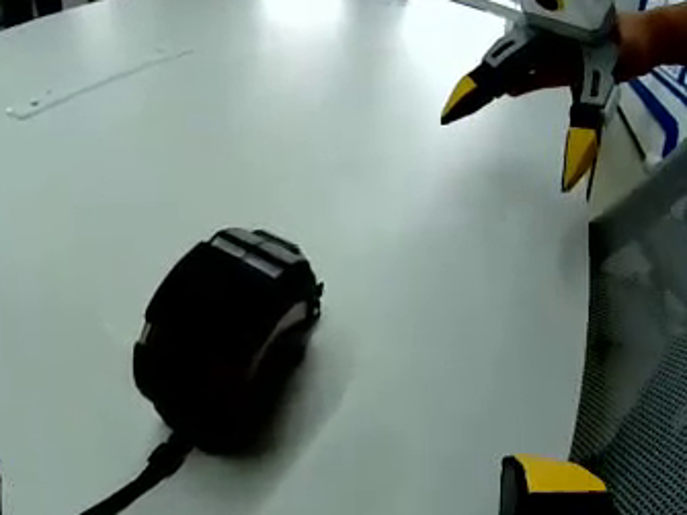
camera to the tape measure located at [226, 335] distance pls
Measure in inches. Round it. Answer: 6 inches.
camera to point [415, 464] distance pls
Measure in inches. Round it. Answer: 8 inches.
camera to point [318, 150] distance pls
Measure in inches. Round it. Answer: 16 inches.
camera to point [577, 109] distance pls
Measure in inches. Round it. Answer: 11 inches.
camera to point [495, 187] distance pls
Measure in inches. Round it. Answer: 16 inches.
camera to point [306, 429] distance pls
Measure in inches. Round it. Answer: 8 inches.
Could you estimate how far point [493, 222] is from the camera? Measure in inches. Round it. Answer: 14 inches.
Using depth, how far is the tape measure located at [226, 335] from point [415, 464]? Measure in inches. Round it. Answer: 5 inches.
